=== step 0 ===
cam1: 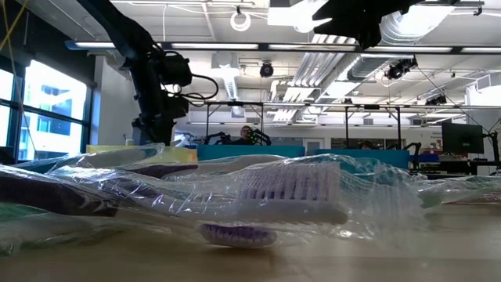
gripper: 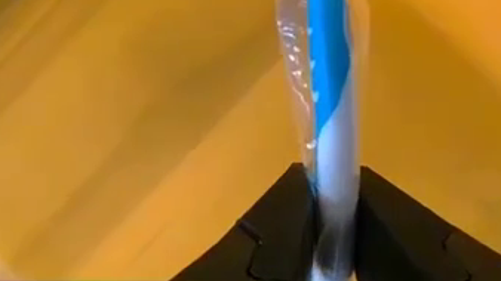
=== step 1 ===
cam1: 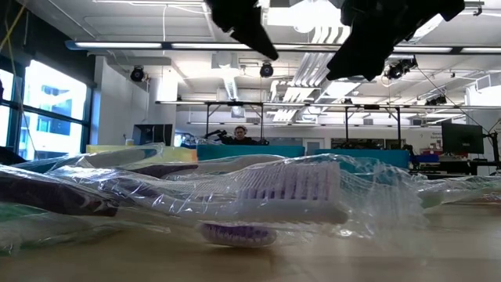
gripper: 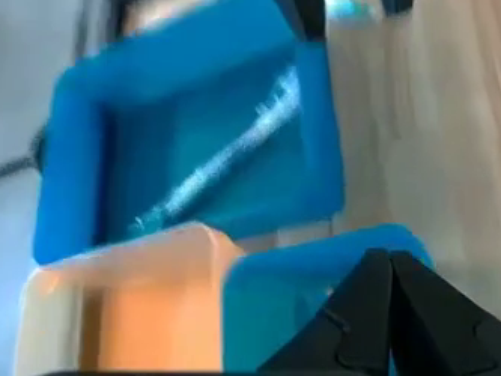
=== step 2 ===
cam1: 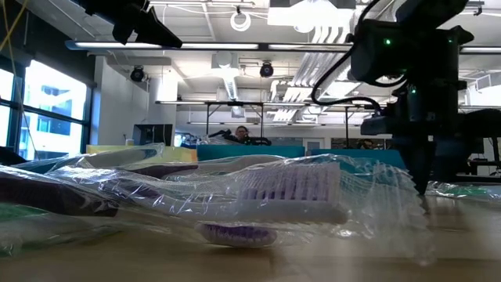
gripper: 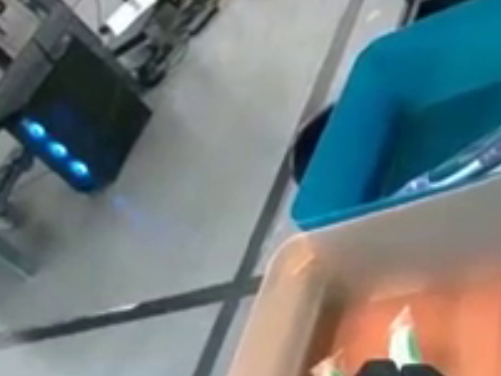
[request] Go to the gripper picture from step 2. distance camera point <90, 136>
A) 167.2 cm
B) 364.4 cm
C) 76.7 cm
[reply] B)
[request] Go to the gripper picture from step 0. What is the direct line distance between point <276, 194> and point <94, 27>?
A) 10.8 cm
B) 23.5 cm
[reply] A)
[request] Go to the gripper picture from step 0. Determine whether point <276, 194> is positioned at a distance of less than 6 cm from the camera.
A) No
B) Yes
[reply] A)
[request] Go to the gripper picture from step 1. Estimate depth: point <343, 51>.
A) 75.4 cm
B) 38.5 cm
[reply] B)
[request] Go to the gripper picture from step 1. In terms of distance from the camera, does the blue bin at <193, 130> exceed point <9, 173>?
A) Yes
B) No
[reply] B)
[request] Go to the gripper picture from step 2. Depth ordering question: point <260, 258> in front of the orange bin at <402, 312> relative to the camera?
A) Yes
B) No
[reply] B)
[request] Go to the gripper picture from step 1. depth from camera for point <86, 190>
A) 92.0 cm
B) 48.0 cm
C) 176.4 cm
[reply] B)
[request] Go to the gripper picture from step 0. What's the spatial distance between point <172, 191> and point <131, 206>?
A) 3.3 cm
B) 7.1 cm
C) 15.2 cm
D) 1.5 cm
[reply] D)
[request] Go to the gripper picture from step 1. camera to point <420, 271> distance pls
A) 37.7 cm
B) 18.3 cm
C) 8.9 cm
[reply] C)
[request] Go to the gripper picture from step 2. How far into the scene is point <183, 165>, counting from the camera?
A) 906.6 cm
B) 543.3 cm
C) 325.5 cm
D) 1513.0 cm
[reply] C)
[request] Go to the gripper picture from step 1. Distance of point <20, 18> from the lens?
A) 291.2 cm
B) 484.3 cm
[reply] A)
